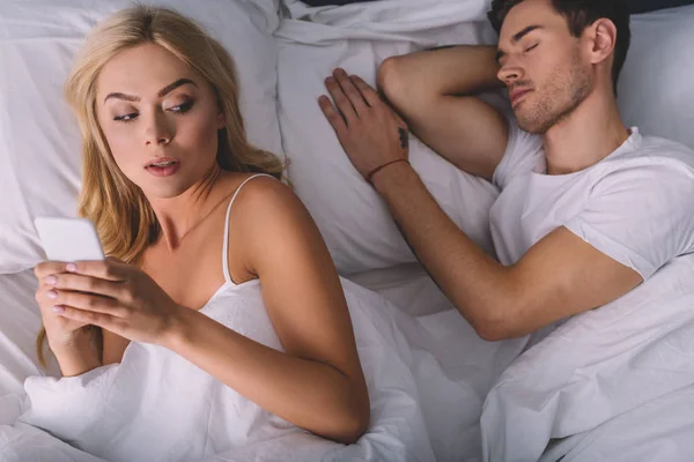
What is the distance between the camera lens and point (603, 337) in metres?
1.36

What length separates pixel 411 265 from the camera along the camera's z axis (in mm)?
1725

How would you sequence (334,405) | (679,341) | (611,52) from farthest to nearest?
(611,52), (679,341), (334,405)

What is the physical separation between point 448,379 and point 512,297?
0.69 feet

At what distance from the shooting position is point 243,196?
1.23 m

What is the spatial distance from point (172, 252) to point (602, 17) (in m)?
1.04

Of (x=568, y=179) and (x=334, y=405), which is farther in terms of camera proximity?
(x=568, y=179)

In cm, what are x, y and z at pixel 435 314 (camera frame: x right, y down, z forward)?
(20, 19, 160)

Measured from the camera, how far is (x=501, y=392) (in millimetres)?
1357

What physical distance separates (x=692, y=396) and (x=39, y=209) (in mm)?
1286

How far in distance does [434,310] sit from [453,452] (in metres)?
0.40

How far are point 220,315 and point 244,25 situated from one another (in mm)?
713

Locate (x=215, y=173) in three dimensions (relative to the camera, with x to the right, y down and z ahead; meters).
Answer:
(-0.25, -0.11, 1.34)

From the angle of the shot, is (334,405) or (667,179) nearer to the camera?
(334,405)

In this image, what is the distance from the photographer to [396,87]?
1.62 m

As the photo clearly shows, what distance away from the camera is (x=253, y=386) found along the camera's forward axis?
1050 mm

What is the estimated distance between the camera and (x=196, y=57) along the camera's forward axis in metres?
1.23

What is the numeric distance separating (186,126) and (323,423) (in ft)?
1.77

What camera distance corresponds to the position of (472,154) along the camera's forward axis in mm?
1639

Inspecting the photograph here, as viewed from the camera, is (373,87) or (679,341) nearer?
(679,341)

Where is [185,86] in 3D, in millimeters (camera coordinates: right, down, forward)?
(-273, -246, 1202)

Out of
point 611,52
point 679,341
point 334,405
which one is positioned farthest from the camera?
point 611,52

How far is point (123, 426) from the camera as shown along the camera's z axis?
1135 mm
